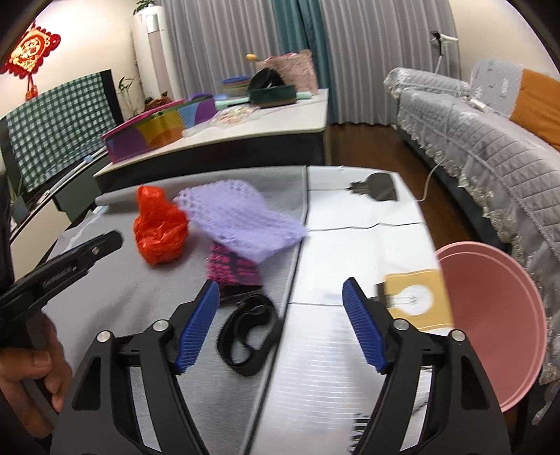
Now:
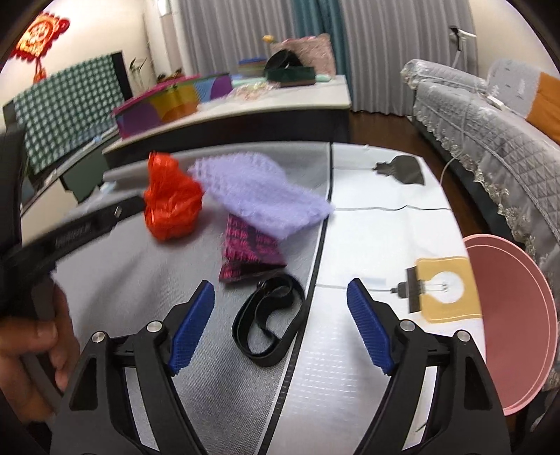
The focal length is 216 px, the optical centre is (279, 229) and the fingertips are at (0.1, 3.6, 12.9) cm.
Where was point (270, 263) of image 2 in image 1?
[248, 284]
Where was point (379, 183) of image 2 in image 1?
[354, 201]
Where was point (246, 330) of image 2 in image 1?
[229, 344]
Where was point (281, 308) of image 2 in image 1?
[259, 325]
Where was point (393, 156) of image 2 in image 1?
[367, 174]
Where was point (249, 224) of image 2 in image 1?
[229, 249]
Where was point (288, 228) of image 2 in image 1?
[264, 252]
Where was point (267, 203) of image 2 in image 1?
[245, 229]
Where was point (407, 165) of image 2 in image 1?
[380, 183]
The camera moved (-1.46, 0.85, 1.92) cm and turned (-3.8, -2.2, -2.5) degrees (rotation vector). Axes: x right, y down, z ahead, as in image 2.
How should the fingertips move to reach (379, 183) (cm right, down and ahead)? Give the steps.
Same point in image 1: (354, 201)
Lens distortion: too large to triangulate
Depth ~ 23.5 cm
Right of the camera ~ 12.0 cm
Down from the camera ~ -5.6 cm
From the fingertips = (right, down, depth) - fingertips = (12.0, -5.6, 23.5) - (0.1, 3.6, 12.9) = (11.9, -9.2, 10.6) cm
Between the fingers? no
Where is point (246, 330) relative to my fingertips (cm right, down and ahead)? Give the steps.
Same point in image 1: (229, 344)
Lens distortion: too large to triangulate
Depth ~ 13.6 cm
Right of the camera ~ -2.3 cm
Down from the camera ~ 7.0 cm
From the fingertips = (right, down, depth) - fingertips = (-2.3, 7.0, 13.6) - (0.1, 3.6, 12.9) = (-2.4, 3.4, 0.7) cm
Between the fingers? no
